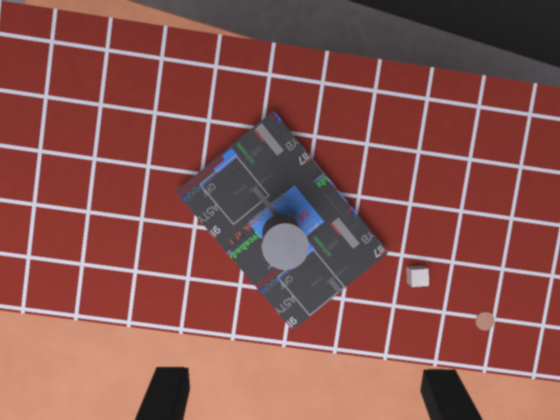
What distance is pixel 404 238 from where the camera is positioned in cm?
51.4

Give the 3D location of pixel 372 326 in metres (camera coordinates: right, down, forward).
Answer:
(0.096, 0.122, 0.520)

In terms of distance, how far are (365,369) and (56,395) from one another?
0.321m

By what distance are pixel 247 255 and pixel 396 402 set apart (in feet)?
0.737

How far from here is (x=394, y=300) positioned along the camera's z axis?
51.9 cm

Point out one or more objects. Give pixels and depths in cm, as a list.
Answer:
- coin [485,320]: 52.2 cm
- book [296,192]: 48.8 cm
- block [417,276]: 50.0 cm
- cylinder [283,242]: 40.4 cm

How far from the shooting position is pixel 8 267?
1.645ft

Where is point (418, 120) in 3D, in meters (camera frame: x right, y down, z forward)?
(0.141, -0.091, 0.505)

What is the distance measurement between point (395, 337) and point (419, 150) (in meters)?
0.195

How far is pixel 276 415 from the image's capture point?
0.524m

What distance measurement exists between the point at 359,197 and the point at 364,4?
89.1 centimetres

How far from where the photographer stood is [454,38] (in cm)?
125.9

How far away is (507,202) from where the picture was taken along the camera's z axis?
20.28 inches

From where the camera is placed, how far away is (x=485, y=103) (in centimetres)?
50.6

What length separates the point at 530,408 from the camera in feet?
1.751
